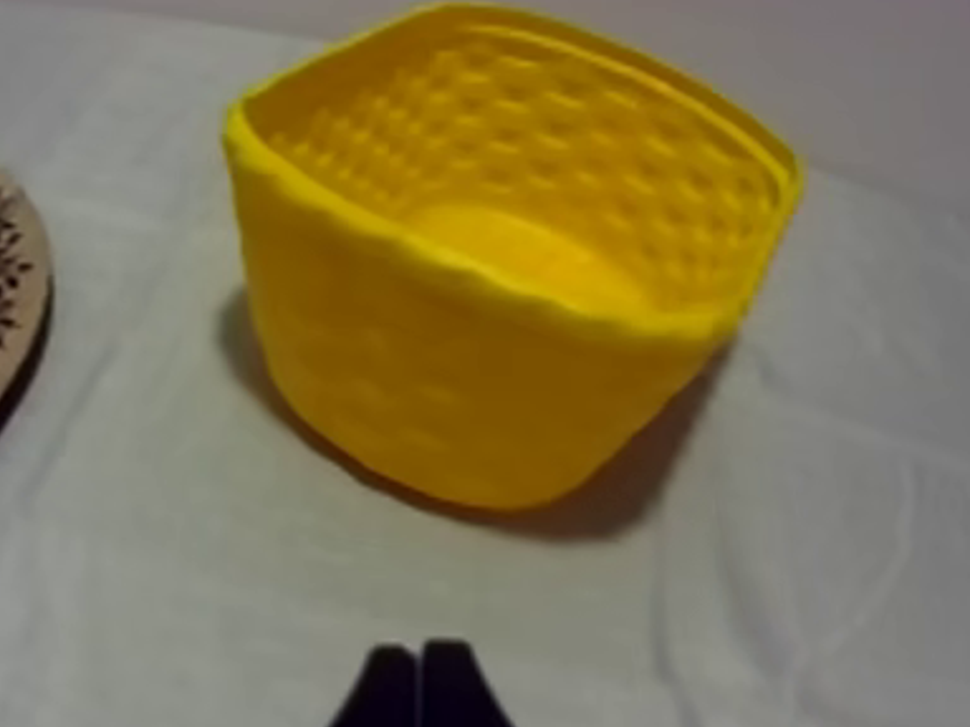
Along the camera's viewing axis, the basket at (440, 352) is 0.29 m out.
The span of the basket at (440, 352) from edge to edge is 0.17 m.
